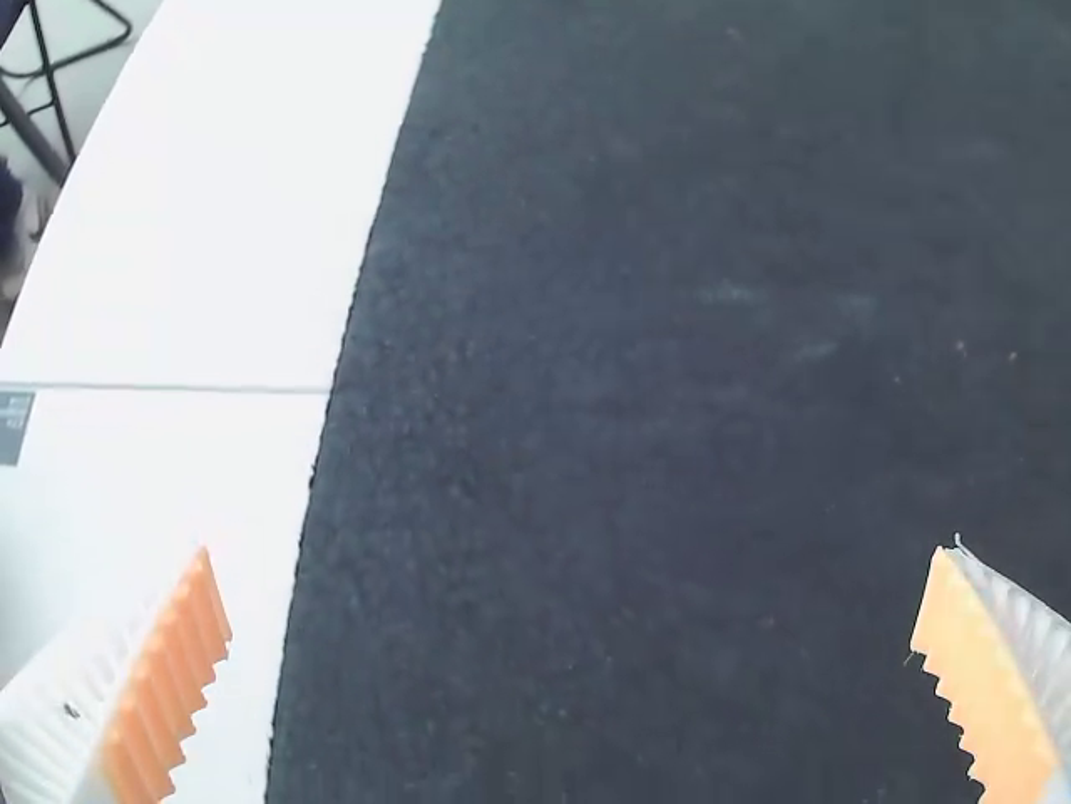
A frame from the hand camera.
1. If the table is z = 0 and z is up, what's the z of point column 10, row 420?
0.0 cm
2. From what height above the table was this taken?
36.9 cm
